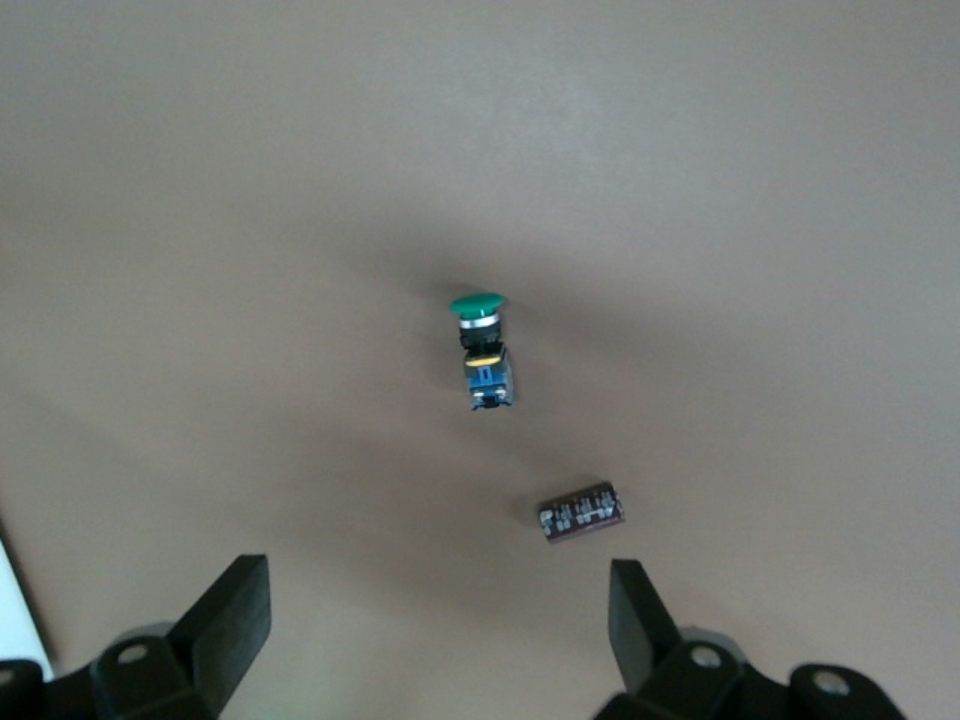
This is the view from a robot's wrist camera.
Within 3.4 cm, is the end effector aimed at the green-capped button? (Y/N)
=> N
What's the forward offset of the green-capped button from the fingertips along the tool axis? (in centimeters)
=> approx. 24.2 cm
